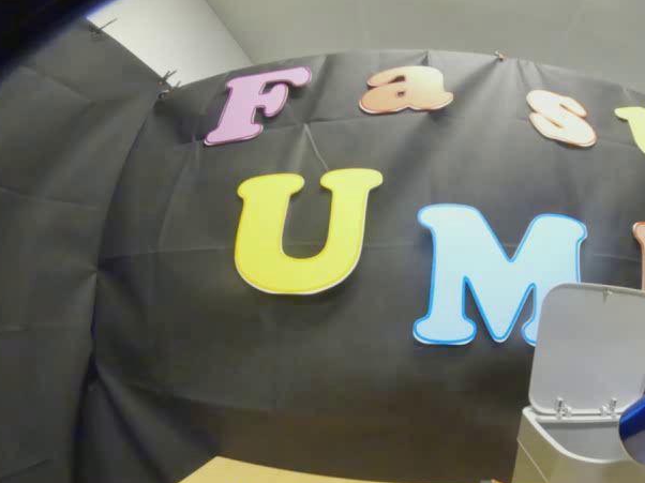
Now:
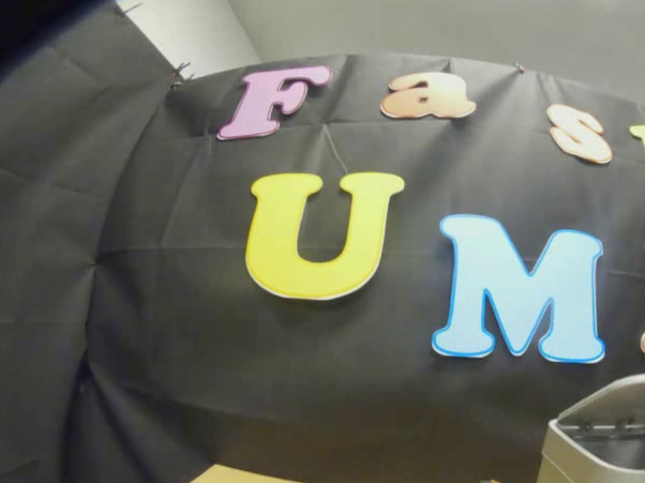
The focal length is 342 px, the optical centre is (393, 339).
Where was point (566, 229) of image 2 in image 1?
[547, 214]
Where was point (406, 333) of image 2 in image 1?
[390, 323]
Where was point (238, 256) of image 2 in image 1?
[228, 256]
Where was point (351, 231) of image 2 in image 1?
[333, 227]
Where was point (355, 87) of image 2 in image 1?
[334, 85]
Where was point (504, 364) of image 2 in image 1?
[486, 351]
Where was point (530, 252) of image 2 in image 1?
[511, 238]
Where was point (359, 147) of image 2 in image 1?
[339, 144]
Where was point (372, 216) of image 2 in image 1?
[352, 211]
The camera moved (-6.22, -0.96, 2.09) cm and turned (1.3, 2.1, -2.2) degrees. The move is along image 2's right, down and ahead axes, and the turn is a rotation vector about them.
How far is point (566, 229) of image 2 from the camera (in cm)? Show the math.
In image 1: (547, 214)
Lens distortion: too large to triangulate
Depth ≈ 76.4 cm
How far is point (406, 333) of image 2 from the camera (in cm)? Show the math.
In image 1: (390, 323)
Lens distortion: small
With the camera's turn undone = (390, 323) rotated by (-1.3, -2.1, 2.2) degrees = (378, 330)
Shift in x = 378 − 406 = -28 px
Pixels from centre = 378 − 393 = -15 px
Depth = (focal length × move right − pixels from centre × move ahead) / shift = (342 × (-6.22) − (-15) × 2.09) / (-28) = (-2127.24 − (-31.35)) / (-28) = -2095.89 / (-28) = 74.9 cm
